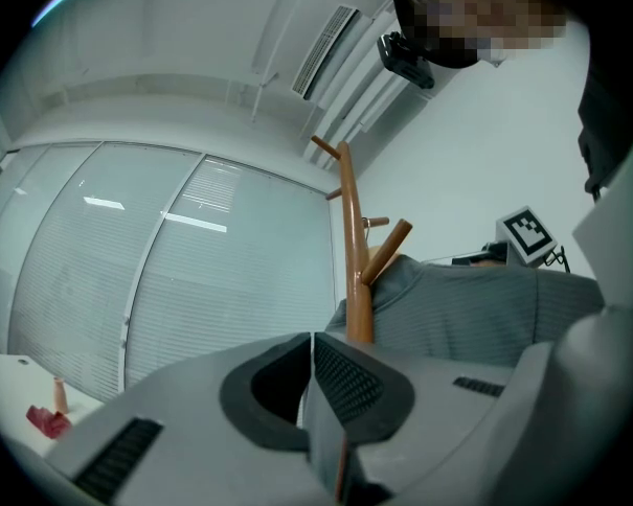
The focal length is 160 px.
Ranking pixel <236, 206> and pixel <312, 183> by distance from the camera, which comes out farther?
pixel <312, 183>
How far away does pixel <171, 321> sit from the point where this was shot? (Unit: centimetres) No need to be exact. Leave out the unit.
44
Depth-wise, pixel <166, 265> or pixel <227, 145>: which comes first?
pixel <166, 265>
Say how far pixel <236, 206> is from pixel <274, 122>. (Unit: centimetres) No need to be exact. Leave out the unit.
108
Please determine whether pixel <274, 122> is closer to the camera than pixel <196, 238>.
no
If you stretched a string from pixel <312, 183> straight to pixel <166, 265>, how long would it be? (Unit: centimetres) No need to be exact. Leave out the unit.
100
